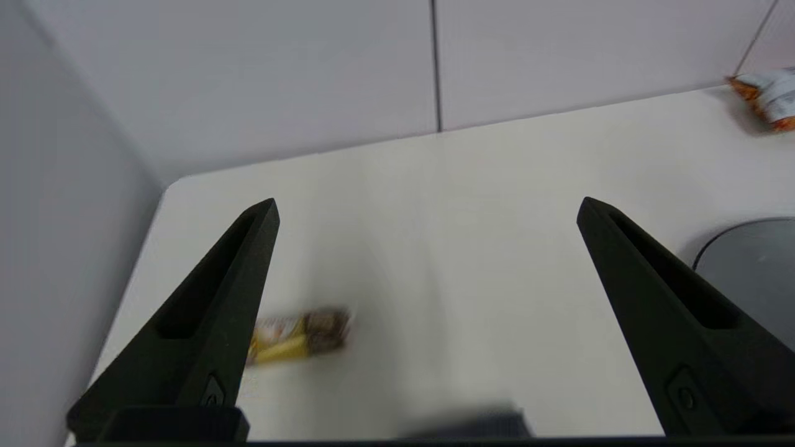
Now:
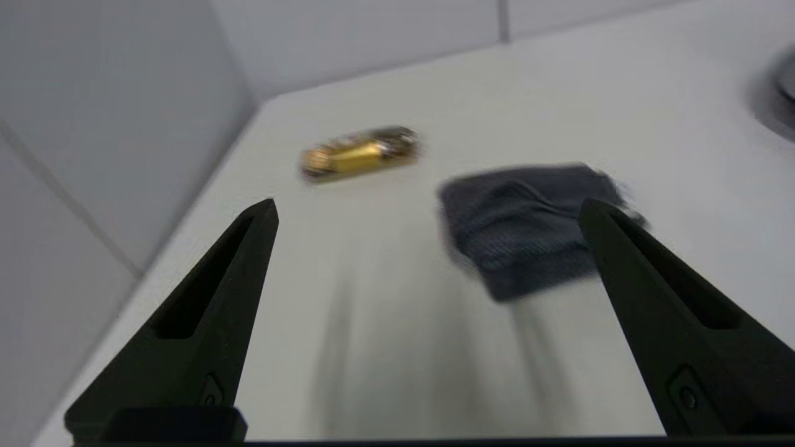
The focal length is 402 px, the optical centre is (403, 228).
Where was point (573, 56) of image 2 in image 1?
[516, 176]
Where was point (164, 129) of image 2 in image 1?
[50, 289]
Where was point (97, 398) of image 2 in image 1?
on the gripper
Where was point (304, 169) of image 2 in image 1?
hidden
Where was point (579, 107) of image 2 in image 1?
[521, 269]
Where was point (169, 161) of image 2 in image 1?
[61, 327]
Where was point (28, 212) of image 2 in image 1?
out of view
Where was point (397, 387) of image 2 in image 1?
out of view
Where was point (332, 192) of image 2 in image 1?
[265, 375]
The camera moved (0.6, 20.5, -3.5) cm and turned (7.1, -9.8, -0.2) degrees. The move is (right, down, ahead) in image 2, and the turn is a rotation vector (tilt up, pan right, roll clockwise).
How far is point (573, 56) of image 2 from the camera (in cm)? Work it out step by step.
Match in image 1: (516, 176)
Lens distortion: small
Without the rotation = (516, 176) rotated by (-7.1, 9.8, 0.2) degrees = (594, 225)
Shift in y = 225 - 56 = 169 px
Pixels from centre = 225 - 228 = -3 px
Depth = (focal length × move down - pixels from centre × move ahead) / shift = (402 × 20.5 - (-3) × (-3.5)) / 169 = (8241 - 10.5) / 169 = 8230.5 / 169 = 48.7 cm
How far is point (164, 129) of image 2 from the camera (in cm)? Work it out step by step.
Match in image 1: (50, 289)
Lens distortion: small
Without the rotation = (50, 289) rotated by (-7.1, 9.8, 0.2) degrees = (150, 330)
Shift in y = 330 - 129 = 201 px
Pixels from centre = 330 - 228 = 102 px
Depth = (focal length × move down - pixels from centre × move ahead) / shift = (402 × 20.5 - 102 × (-3.5)) / 201 = (8241 - (-357)) / 201 = 8598 / 201 = 42.8 cm
